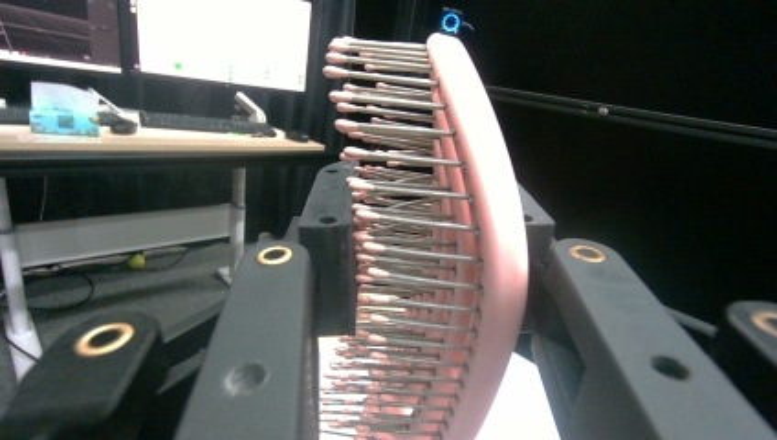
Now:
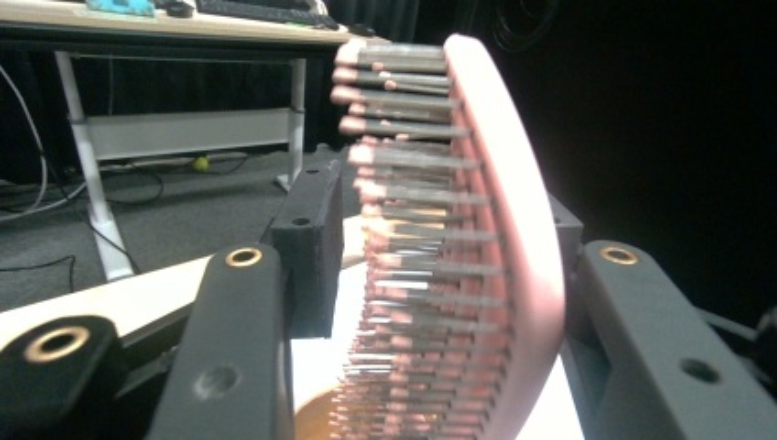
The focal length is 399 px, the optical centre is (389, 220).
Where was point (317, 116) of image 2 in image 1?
[259, 208]
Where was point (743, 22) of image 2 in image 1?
[595, 136]
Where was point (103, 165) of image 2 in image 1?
[26, 271]
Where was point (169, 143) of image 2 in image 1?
[104, 245]
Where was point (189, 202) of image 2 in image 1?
[123, 302]
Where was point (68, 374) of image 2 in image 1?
on the gripper
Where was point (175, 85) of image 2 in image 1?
[113, 187]
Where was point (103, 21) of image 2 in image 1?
[46, 144]
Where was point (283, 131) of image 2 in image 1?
[224, 225]
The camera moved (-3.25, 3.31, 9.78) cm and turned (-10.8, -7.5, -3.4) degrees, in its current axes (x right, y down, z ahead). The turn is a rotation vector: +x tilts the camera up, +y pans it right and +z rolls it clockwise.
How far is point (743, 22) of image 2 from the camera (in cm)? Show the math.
Match in image 1: (595, 136)
Lens distortion: small
Corrected for the turn = (595, 136) rotated by (10.8, 7.5, 3.4) degrees = (690, 58)
Disparity in x = 690 − 743 = -53 px
Pixels from centre = 690 − 389 = 301 px
Depth = (focal length × move right − pixels from centre × move ahead) ÷ disparity = (399 × (-3.25) − 301 × 9.78) ÷ (-53) = (-1296.75 − 2943.78) ÷ (-53) = -4240.53 ÷ (-53) = 80.0 cm
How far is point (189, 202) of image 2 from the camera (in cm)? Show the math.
Match in image 1: (123, 302)
Lens distortion: small
Corrected for the turn = (123, 302) rotated by (10.8, 7.5, 3.4) degrees = (194, 210)
Disparity in y = 210 − 202 = 8 px, too small to triangulate
Depth by eye ≈ 165.5 cm
